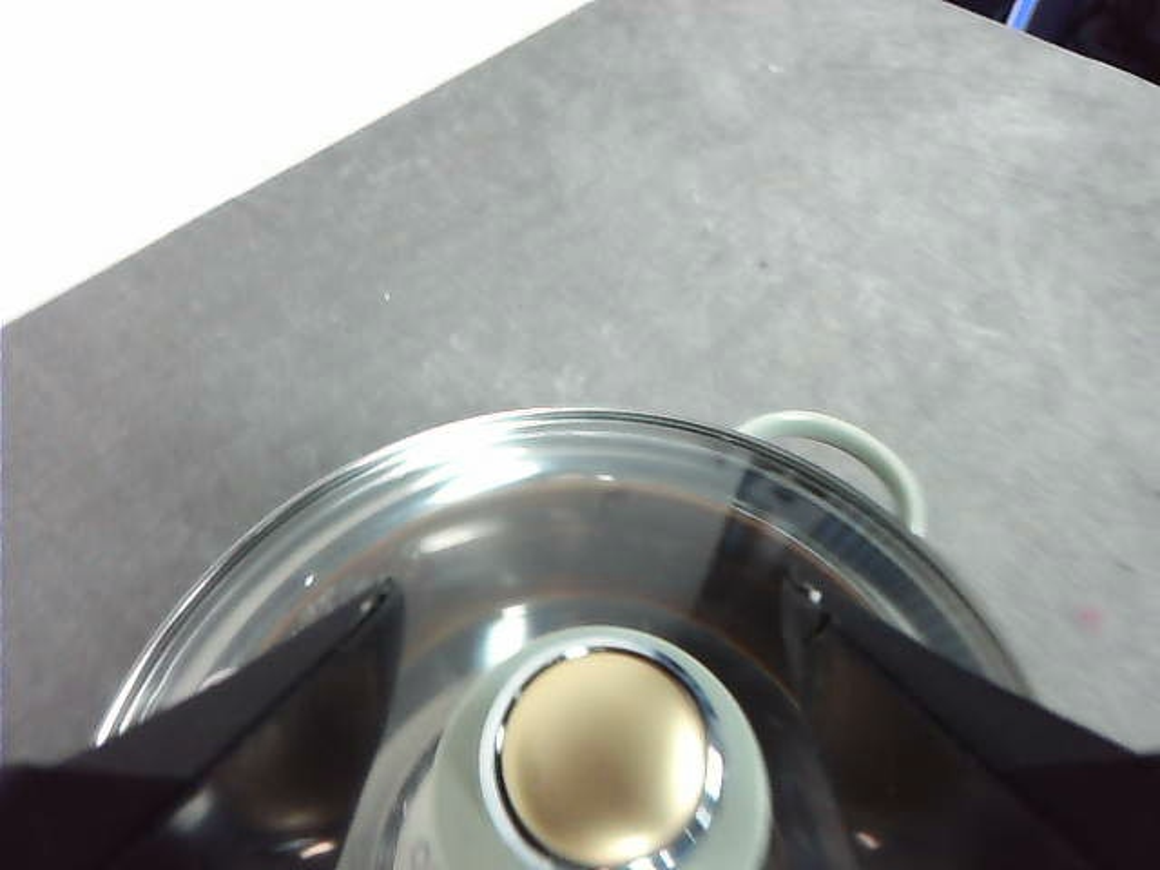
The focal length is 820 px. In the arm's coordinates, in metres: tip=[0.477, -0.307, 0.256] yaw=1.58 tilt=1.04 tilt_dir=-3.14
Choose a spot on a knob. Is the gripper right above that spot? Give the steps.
Knob: at (602, 751)
Spot straight below the gripper: (594, 693)
Gap right in the image: about 0.002 m
Gap up in the image: about -0.011 m
Image right, in the arm's axes = (cos(yaw), sin(yaw)) = (cos(1.58), sin(1.58)) = (-0.009, 1.000)
Image up, in the arm's axes = (-sin(yaw), cos(yaw)) = (-1.000, -0.009)
Move = gap right * image right + gap up * image up = 0.002 * (-0.009, 1.000) + (-0.011) * (-1.000, -0.009) = (0.011, 0.002) m
New position = tip + move = (0.477, -0.307) + (0.011, 0.002) = (0.488, -0.305) m
Length of the move = sqrt(0.011^2 + 0.002^2) = 0.011 m
Lined up (within 0.02 m)? 0.011 < 0.02, so yes
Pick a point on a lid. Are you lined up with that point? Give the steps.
Lid: at (542, 526)
Spot straight below the gripper: (594, 693)
Gap right in the image: about -0.016 m
Gap up in the image: about 0.082 m
Image right, in the arm's axes = (cos(yaw), sin(yaw)) = (cos(1.58), sin(1.58)) = (-0.009, 1.000)
Image up, in the arm's axes = (-sin(yaw), cos(yaw)) = (-1.000, -0.009)
Move = gap right * image right + gap up * image up = -0.016 * (-0.009, 1.000) + 0.082 * (-1.000, -0.009) = (-0.082, -0.017) m
New position = tip + move = (0.477, -0.307) + (-0.082, -0.017) = (0.395, -0.324) m
Length of the move = sqrt((-0.082)^2 + (-0.017)^2) = 0.084 m
Lined up (within 0.02 m)? 0.084 >= 0.02, so no
